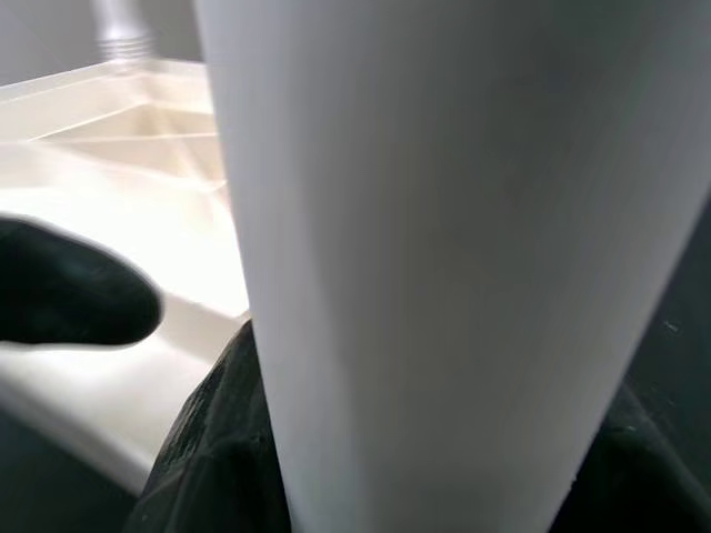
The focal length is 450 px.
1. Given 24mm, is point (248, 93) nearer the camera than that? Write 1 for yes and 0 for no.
0
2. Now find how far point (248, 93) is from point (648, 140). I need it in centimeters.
~4.1cm
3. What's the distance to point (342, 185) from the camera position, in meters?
~0.048m
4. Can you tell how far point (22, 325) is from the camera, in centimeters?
~9.7cm
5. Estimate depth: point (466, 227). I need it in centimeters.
~4.7cm
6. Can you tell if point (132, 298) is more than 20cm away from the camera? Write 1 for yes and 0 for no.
0
